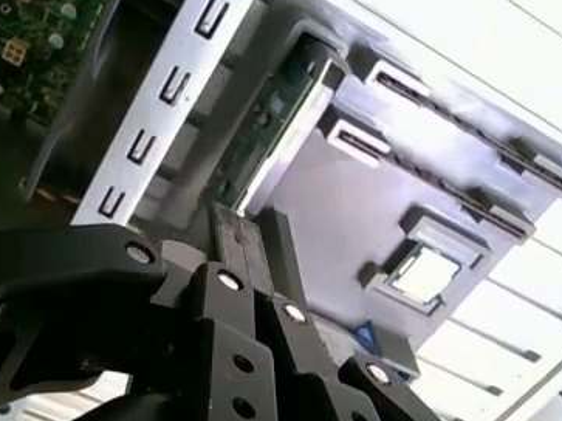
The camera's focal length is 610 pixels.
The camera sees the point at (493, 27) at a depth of 14.1 in.
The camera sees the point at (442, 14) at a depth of 13.8 in.
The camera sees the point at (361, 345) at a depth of 16.6 in.
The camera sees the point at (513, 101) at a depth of 14.9 in.
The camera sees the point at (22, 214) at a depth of 10.7 in.
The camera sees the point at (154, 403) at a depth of 3.3 in.
